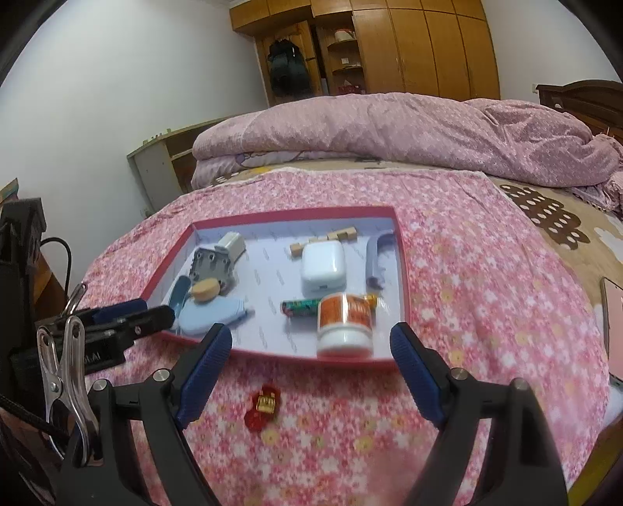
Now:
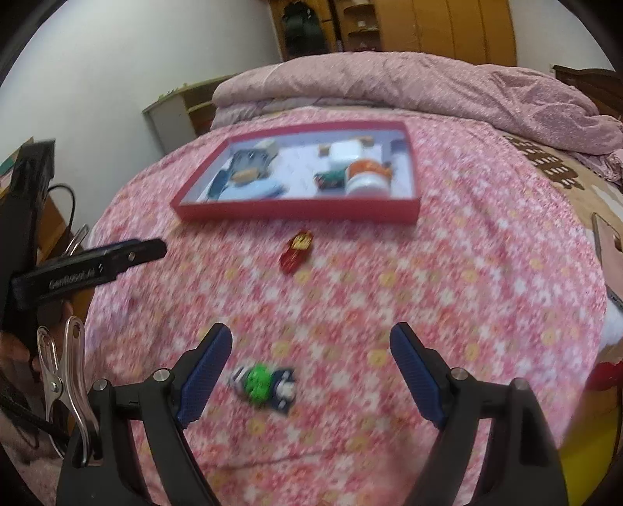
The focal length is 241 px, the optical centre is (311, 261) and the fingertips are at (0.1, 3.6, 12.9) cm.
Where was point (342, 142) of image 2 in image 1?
[316, 245]
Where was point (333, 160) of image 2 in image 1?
[306, 275]
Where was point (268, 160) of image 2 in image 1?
[232, 264]
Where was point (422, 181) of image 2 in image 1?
[415, 296]
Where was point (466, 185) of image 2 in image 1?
[468, 300]
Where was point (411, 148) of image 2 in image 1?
[402, 241]
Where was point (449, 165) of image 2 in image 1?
[448, 266]
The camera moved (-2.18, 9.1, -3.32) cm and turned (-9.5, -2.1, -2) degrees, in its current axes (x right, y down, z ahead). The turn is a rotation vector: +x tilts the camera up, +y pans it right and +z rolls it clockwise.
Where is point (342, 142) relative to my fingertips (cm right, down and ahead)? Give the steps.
Match in image 1: (316, 245)
Lens distortion: too large to triangulate
Depth ≈ 27.0 cm
Right of the camera ≈ 3.8 cm
Down from the camera ≈ -14.8 cm
From the fingertips = (right, down, depth) - fingertips = (3.8, -14.8, 27.0) - (0.1, 3.6, 12.9) = (3.7, -18.4, 14.1) cm
Between the fingers? no
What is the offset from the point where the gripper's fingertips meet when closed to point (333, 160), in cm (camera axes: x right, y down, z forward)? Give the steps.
Match in image 1: (306, 275)
Lens distortion: too large to triangulate
Depth ≈ 25.3 cm
Right of the camera ≈ 2.4 cm
Down from the camera ≈ -11.4 cm
From the fingertips = (right, down, depth) - fingertips = (2.4, -11.4, 25.3) - (0.1, 3.6, 12.9) = (2.3, -15.0, 12.4) cm
Between the fingers? no
